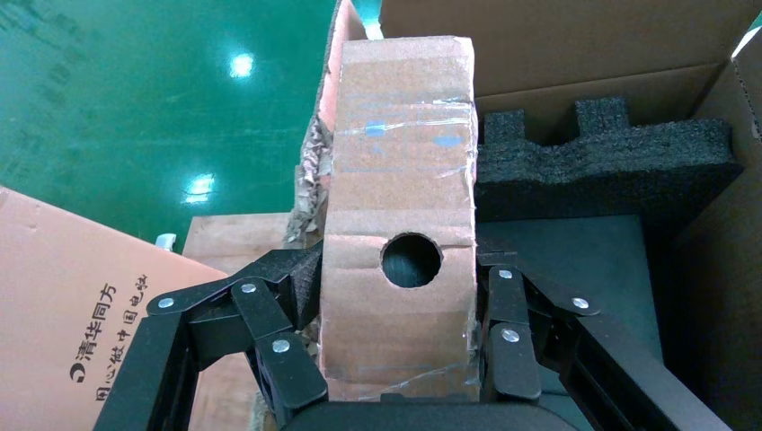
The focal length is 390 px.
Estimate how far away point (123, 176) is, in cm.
165.7
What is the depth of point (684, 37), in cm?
32.8
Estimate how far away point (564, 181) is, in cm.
38.5
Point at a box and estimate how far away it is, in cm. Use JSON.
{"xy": [85, 274], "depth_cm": 78.0}
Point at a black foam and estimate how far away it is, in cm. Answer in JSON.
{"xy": [651, 171], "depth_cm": 35.1}
